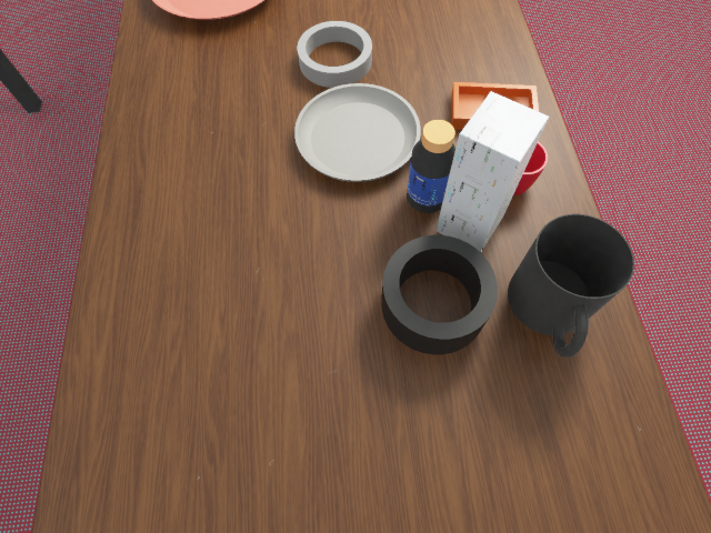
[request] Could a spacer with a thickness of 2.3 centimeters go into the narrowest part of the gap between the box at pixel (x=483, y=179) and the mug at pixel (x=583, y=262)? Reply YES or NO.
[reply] YES
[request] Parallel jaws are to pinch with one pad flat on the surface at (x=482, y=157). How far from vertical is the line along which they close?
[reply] approx. 90°
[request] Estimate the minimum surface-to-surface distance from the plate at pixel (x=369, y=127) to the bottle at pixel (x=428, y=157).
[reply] approx. 1.8 centimeters
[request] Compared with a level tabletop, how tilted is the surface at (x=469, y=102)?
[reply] approx. 0°
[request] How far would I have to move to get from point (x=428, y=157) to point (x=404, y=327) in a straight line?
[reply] approx. 16.6 centimeters
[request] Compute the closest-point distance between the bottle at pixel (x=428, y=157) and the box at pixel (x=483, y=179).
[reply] approx. 0.8 centimeters
